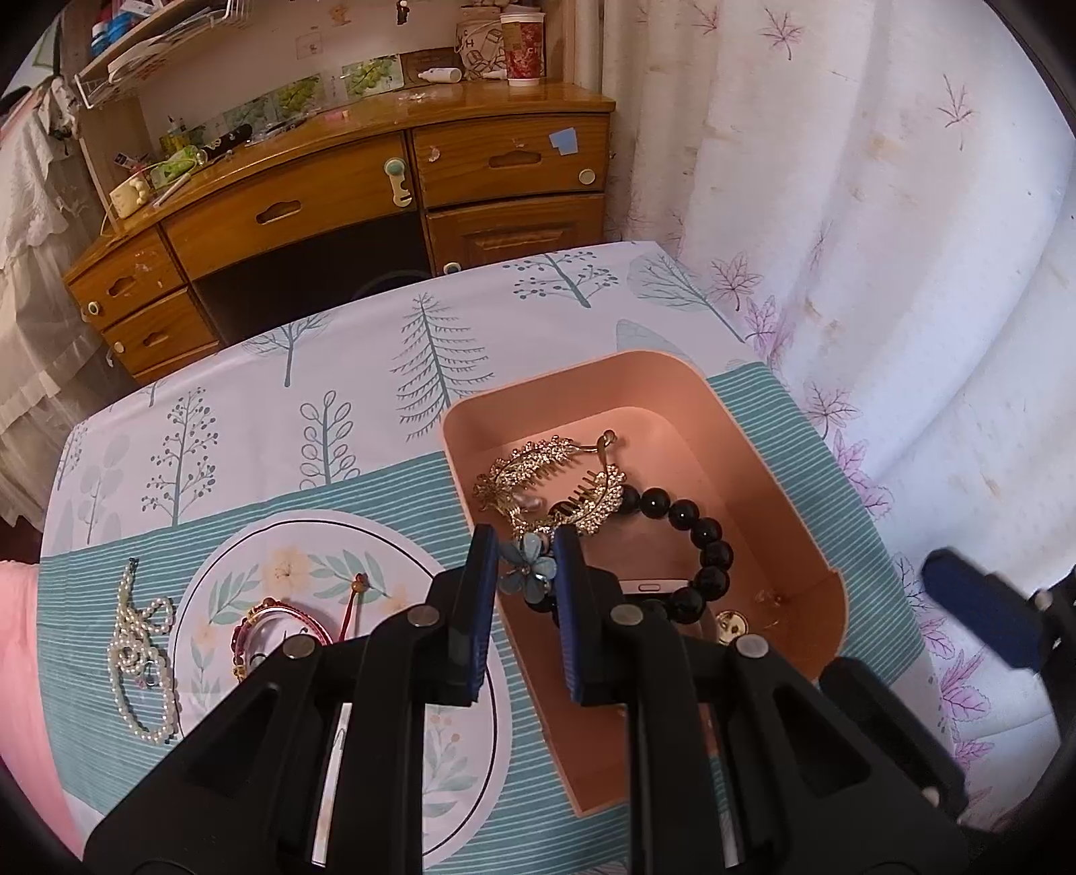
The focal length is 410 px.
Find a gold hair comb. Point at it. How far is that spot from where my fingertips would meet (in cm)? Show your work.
Where the fingertips would meet: pixel (525, 529), depth ≈ 13.1 cm
Gold hair comb: pixel (498, 490), depth ≈ 20.0 cm
Forward = object depth − fingertip depth = 20.0 − 13.1 = 6.9 cm
Right of the fingertips ≈ -1.3 cm
Down from the fingertips ≈ -0.1 cm
Straight-line distance = √(forward² + right² + down²) = √(6.9² + (-1.3)² + (-0.1)²) = 7.0 cm
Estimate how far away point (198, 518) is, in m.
0.198
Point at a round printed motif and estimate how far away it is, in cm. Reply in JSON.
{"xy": [296, 557], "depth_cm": 18.8}
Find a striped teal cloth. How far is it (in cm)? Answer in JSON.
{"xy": [827, 505], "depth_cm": 19.3}
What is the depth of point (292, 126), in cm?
62.1
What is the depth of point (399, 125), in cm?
50.3
